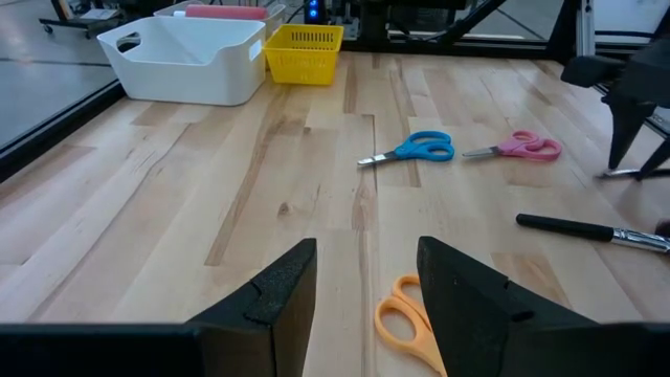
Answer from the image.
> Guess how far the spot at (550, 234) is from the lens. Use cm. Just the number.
28.9
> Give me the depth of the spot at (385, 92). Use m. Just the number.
0.520
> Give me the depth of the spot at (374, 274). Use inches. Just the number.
9.9
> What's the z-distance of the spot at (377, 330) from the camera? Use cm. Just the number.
21.4
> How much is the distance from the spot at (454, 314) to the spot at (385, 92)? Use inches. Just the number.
18.8
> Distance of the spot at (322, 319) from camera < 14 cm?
no
